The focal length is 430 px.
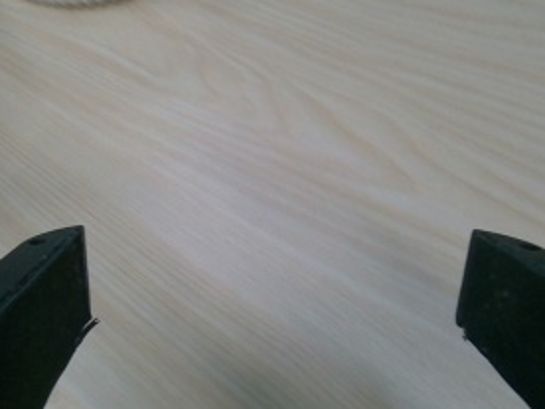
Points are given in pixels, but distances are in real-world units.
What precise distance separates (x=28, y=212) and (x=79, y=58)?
95 mm

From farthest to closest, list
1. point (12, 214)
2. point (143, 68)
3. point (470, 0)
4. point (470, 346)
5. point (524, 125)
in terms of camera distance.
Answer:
point (470, 0), point (143, 68), point (524, 125), point (12, 214), point (470, 346)

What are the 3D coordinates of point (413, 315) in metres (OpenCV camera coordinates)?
(0.046, 0.037, 0.146)

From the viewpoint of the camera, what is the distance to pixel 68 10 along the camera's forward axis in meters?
0.240

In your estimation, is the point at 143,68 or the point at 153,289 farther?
the point at 143,68

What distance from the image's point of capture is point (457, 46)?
0.714 ft

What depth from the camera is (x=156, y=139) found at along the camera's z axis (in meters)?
0.187

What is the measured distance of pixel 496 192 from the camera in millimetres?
172

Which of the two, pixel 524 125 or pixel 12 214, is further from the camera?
pixel 524 125

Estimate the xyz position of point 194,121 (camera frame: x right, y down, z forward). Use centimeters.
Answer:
(-3.6, -3.7, 19.2)

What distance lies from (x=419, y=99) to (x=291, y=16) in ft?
0.277

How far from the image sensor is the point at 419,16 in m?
0.231

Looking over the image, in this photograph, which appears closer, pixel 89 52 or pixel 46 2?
pixel 89 52

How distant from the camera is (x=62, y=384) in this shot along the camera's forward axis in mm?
131

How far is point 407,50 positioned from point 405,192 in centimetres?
8.4

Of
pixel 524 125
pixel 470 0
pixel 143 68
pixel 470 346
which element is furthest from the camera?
pixel 470 0

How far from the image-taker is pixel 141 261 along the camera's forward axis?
0.155 meters

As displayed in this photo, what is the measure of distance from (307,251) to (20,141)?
0.138m

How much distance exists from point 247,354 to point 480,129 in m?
0.134

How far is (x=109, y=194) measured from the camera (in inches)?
6.73

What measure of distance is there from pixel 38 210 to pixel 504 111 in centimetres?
20.0

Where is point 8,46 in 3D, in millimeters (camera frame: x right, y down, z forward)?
(-145, -87, 223)

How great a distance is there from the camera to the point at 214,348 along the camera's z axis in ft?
0.455
